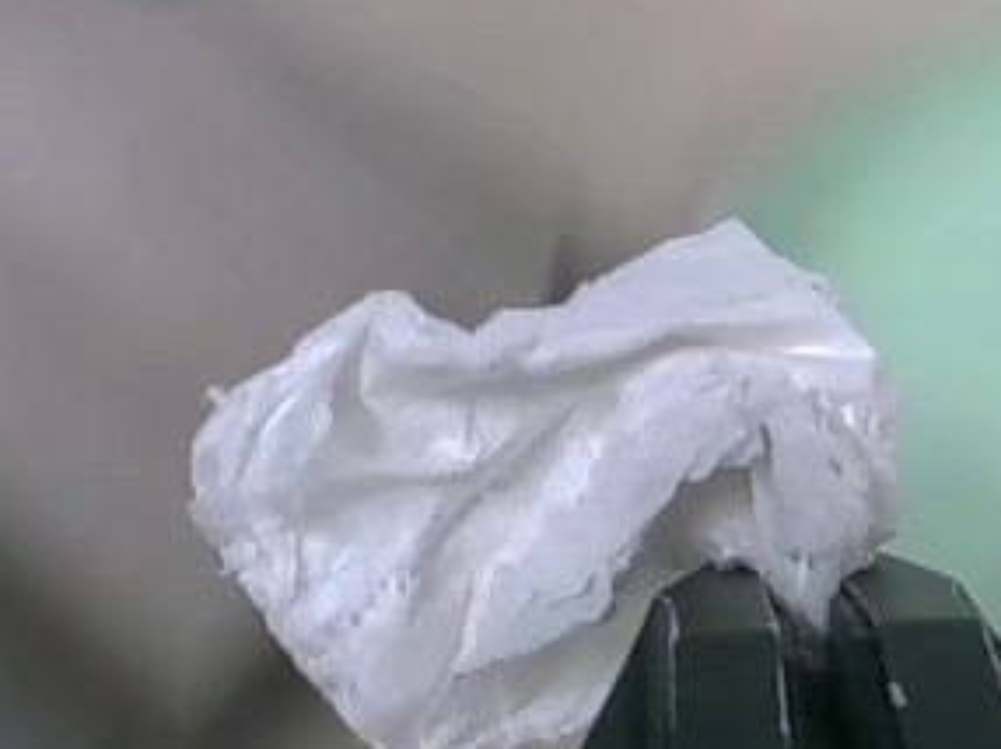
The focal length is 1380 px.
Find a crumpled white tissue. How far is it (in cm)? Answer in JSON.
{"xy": [537, 477], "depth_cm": 10.2}
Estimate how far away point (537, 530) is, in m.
0.100
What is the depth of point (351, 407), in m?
0.106
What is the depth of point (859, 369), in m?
0.103
